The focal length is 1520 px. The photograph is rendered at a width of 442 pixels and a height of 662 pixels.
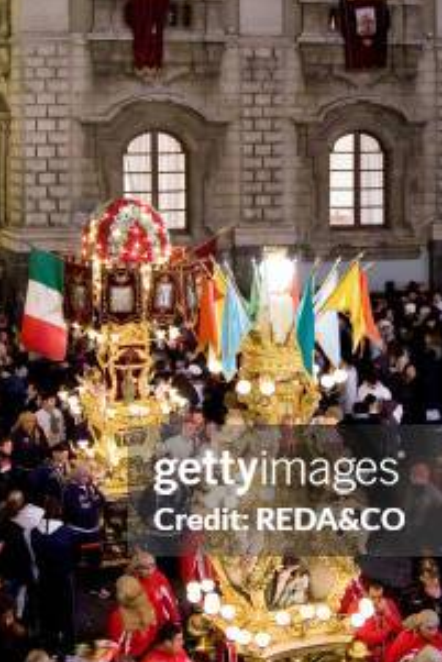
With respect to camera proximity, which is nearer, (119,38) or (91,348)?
(91,348)

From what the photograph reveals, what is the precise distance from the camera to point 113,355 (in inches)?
719

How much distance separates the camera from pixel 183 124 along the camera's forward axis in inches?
1191

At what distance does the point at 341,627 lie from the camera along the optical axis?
39.7 feet

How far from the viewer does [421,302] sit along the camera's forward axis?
27995 mm

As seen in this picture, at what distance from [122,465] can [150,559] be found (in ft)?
17.2

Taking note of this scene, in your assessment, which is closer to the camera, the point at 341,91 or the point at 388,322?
the point at 388,322

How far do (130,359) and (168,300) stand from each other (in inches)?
33.9

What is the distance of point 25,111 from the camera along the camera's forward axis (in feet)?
95.3

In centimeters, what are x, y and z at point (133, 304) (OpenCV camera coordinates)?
(-107, -32, 1851)

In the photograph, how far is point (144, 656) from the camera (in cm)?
1192

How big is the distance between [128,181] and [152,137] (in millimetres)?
1009

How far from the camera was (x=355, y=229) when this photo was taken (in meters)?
31.7

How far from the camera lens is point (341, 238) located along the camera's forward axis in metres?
31.6

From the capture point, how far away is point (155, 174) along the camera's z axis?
30.4 m

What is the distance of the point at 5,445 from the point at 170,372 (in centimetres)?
577

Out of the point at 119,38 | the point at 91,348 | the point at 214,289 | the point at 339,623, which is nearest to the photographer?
the point at 339,623

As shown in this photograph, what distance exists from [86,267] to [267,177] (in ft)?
40.0

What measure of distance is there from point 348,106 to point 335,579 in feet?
65.8

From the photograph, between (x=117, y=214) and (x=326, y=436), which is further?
(x=117, y=214)

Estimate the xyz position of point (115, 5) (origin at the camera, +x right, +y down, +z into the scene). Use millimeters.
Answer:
(-2054, -6327, 29380)

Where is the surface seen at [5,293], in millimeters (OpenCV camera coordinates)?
(-4249, -739, 30040)

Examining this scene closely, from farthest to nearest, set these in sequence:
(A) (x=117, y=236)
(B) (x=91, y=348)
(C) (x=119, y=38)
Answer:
(C) (x=119, y=38) → (B) (x=91, y=348) → (A) (x=117, y=236)
